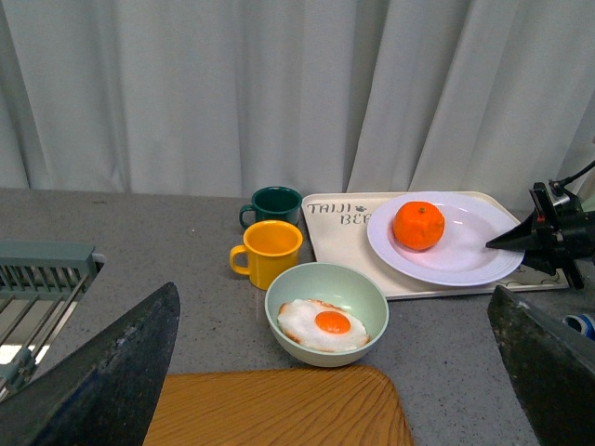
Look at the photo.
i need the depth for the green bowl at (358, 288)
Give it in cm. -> 44.5
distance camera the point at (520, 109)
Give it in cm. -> 61.4
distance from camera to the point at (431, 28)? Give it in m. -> 0.548
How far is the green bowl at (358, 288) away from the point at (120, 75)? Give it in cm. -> 48.8
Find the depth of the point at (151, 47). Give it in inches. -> 21.7
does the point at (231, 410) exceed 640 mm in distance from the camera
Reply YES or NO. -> NO
